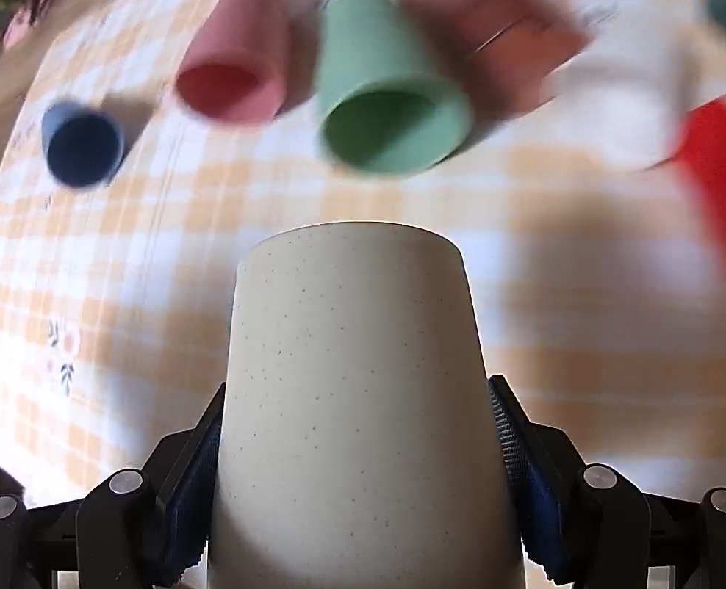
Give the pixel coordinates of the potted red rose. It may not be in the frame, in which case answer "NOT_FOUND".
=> NOT_FOUND
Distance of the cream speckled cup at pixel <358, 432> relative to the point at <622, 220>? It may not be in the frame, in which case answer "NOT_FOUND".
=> 19.0 centimetres
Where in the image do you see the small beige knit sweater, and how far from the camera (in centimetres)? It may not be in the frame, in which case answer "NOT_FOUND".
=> NOT_FOUND
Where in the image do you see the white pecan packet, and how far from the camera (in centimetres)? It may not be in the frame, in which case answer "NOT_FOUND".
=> NOT_FOUND
